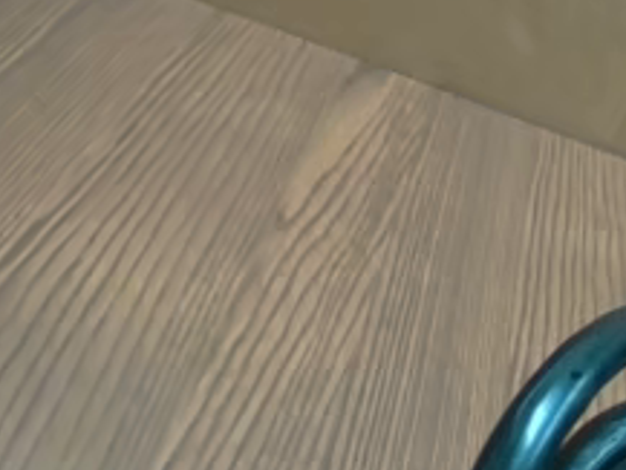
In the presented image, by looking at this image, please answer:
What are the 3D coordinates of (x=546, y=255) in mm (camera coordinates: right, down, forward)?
(168, 14, 658)

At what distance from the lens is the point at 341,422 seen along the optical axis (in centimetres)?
48.7

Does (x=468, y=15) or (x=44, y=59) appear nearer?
(x=44, y=59)

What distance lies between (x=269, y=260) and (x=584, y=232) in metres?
0.259

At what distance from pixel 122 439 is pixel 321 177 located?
27.2cm

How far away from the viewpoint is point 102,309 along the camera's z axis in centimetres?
51.3

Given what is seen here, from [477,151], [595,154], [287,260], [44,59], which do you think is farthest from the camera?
[595,154]

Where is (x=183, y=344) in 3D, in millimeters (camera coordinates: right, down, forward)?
(-66, 58, 506)

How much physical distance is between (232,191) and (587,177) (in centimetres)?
31.0

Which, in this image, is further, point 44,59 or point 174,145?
point 44,59

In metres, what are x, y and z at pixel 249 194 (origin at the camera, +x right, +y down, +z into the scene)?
(-0.038, -0.025, 0.628)

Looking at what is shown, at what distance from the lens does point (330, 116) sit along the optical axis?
733mm

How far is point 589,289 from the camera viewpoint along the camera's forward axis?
635mm

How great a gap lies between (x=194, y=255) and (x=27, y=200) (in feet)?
0.320

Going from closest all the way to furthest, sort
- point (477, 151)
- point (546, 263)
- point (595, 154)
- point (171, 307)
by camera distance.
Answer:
point (171, 307) → point (546, 263) → point (477, 151) → point (595, 154)

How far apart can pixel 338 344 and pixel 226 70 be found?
0.294 meters

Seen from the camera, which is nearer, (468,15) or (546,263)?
(546,263)

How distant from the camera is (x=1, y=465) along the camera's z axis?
1.393 feet

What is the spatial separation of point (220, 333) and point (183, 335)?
0.79 inches

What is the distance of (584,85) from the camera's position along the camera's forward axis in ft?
2.564

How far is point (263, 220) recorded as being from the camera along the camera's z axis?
0.610 metres

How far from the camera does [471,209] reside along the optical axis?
68.0cm

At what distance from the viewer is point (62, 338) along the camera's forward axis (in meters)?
0.492
